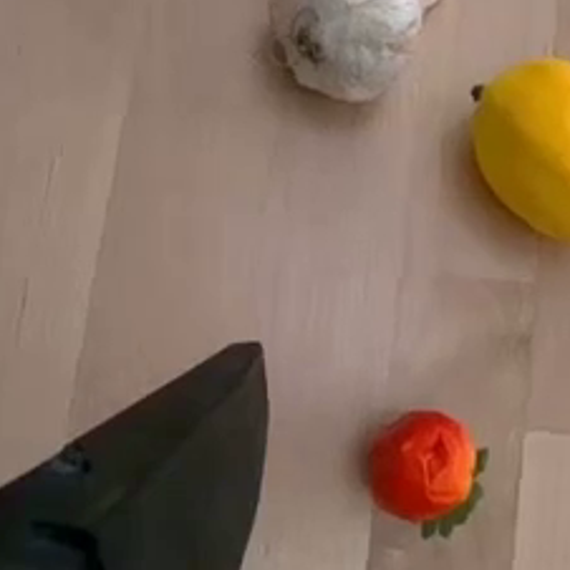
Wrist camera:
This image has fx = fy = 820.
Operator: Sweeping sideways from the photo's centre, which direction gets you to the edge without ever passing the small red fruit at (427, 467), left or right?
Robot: left
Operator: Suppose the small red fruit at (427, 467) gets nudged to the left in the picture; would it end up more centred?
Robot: yes
